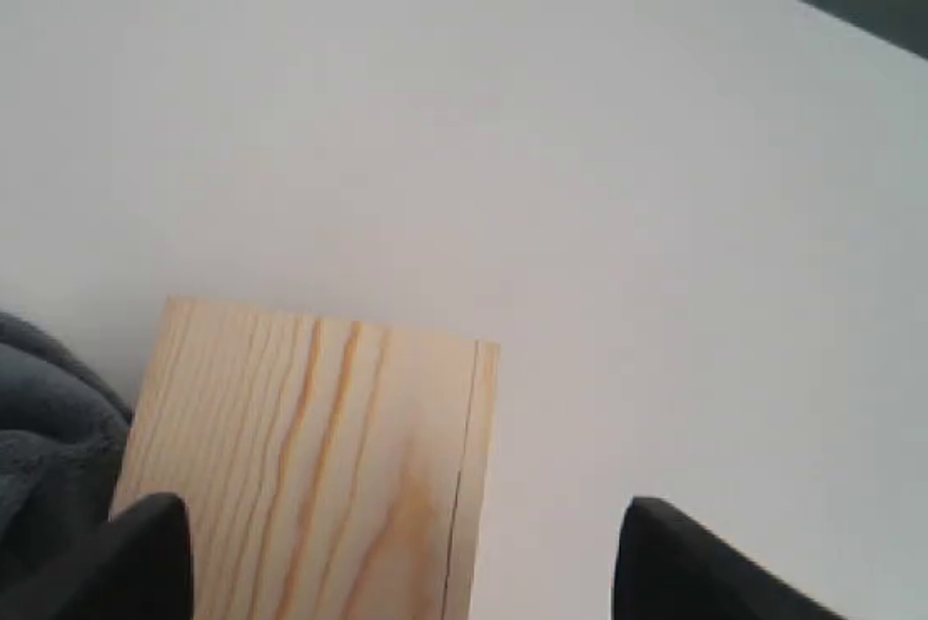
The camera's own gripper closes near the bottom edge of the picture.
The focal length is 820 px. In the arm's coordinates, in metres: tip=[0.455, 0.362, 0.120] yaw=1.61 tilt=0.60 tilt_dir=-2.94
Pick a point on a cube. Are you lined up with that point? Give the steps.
Cube: pixel (312, 498)
Spot straight below the gripper: (417, 592)
Gap right in the picture ≈ -0.020 m
Gap up in the picture ≈ 0.018 m
Picture right, in the arm's axes = (cos(yaw), sin(yaw)) = (cos(1.61), sin(1.61)) = (-0.039, 0.999)
Picture up, in the arm's axes = (-sin(yaw), cos(yaw)) = (-0.999, -0.039)
Move = gap right · picture right + gap up · picture up = -0.020 · (-0.039, 0.999) + 0.018 · (-0.999, -0.039) = (-0.017, -0.021) m
New position = tip + move = (0.455, 0.362) + (-0.017, -0.021) = (0.438, 0.341) m
Distance to move = √((-0.017)² + (-0.021)²) = 0.027 m
Lined up (within 0.02 m)? 0.027 ≥ 0.02, so no
